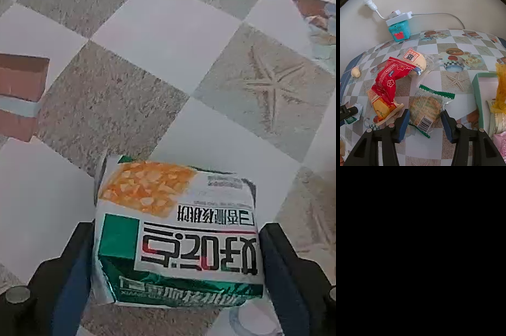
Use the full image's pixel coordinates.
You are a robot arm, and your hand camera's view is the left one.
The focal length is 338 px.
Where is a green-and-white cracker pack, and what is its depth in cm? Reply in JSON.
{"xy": [177, 232], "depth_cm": 11.0}
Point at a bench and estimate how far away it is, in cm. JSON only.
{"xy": [122, 95], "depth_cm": 17.0}
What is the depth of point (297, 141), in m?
0.17
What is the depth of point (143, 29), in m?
0.18
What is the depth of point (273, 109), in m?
0.17
